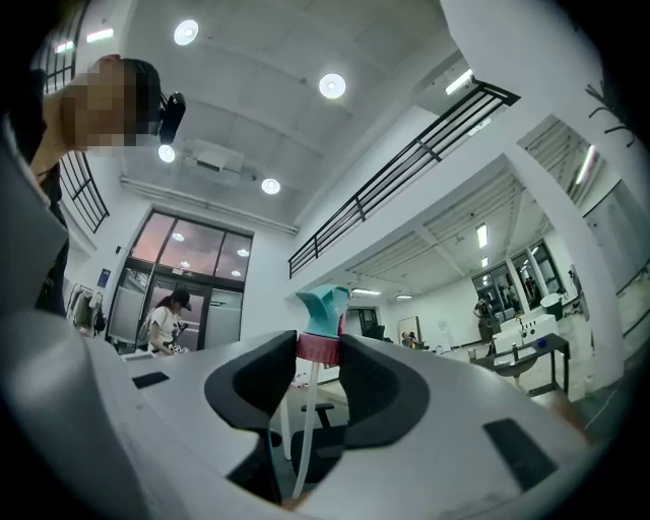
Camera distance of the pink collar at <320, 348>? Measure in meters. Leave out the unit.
0.09
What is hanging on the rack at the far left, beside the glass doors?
Some clothes
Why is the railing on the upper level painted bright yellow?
The railing on the upper level is actually black, not yellow.
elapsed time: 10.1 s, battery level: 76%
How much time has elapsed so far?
The elapsed time is 10.1 s.
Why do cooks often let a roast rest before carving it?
Resting lets the juices settle back into the meat, so less runs out when it is cut.
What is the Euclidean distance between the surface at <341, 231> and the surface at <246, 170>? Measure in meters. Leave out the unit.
2.92
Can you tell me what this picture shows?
A gripper holds a teal spray nozzle with a red collar and a thin tube in a bright, high-ceilinged room with an upper level, with a few people around.
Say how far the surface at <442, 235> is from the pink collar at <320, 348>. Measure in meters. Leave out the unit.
2.96
